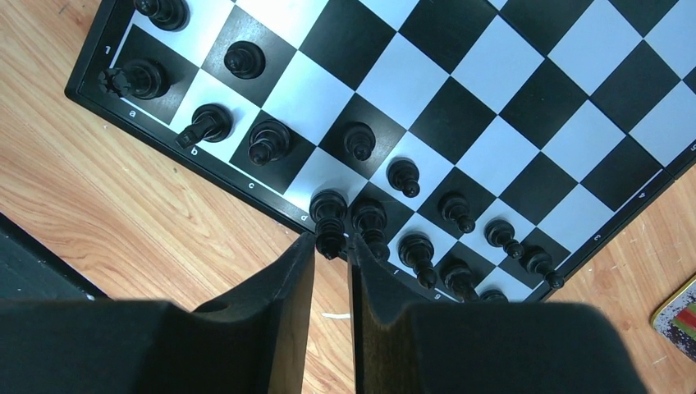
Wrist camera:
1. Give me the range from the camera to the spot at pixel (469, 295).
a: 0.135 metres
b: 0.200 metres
b
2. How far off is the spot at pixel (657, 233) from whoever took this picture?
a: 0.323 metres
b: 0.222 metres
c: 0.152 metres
b
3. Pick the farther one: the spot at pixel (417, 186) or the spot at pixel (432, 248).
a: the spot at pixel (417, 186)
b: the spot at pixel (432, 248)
b
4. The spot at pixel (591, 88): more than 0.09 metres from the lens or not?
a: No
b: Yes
b
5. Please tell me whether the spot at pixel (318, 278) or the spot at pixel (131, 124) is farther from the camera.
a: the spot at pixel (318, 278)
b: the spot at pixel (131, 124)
a
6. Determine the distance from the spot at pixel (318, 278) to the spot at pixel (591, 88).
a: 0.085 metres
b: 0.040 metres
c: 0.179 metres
c
